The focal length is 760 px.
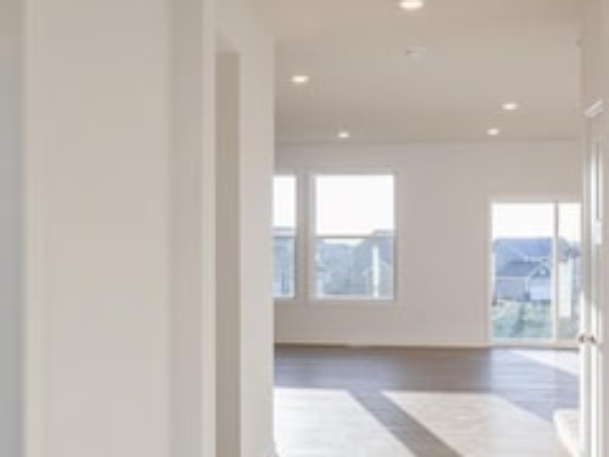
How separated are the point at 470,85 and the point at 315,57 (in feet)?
5.60

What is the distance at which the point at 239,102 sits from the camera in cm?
425

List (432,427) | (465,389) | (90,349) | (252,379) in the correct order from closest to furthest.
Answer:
(90,349) < (252,379) < (432,427) < (465,389)

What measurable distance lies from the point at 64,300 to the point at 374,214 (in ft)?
29.2

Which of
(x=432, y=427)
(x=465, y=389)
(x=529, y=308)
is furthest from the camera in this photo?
(x=529, y=308)

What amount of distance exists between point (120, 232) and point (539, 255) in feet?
29.4

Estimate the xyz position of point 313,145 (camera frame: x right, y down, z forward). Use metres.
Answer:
(0.14, -1.16, 10.86)

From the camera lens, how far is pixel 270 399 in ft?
16.4

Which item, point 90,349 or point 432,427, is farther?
point 432,427

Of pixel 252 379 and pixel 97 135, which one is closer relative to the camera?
pixel 97 135

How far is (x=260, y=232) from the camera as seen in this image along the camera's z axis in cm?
482

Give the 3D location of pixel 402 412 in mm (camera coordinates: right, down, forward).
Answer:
(841, 1580, 6457)

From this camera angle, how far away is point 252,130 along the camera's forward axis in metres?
4.58

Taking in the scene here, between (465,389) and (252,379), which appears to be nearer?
(252,379)

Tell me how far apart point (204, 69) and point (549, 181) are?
818 centimetres

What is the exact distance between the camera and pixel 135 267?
8.78 ft

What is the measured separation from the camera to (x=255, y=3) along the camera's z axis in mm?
4268

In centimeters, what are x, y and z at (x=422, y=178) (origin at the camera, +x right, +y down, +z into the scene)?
(166, -68, 1066)

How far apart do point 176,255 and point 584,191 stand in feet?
7.36

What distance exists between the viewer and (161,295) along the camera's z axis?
9.64 feet

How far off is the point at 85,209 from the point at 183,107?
0.92 m

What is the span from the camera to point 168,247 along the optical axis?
9.97 ft

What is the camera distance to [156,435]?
9.37 ft
